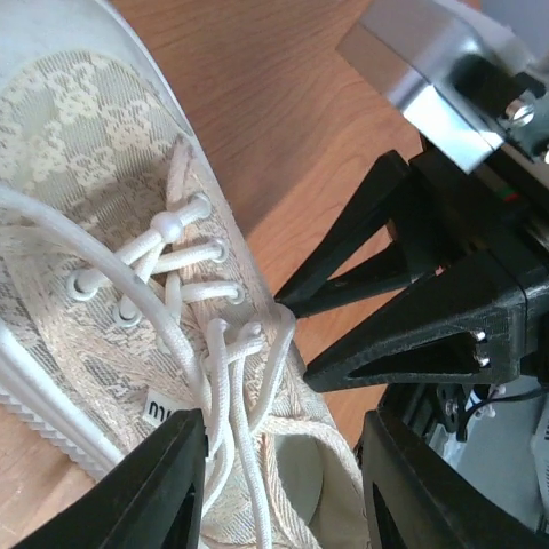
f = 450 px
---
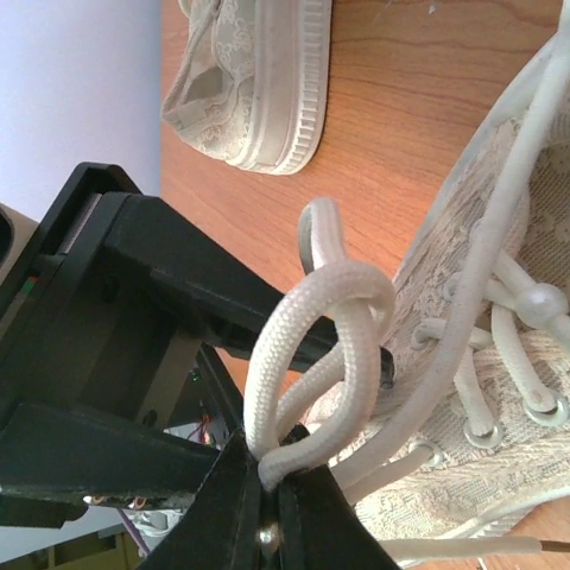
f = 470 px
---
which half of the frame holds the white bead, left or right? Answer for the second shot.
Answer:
right
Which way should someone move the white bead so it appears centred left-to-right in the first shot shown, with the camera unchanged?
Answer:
right
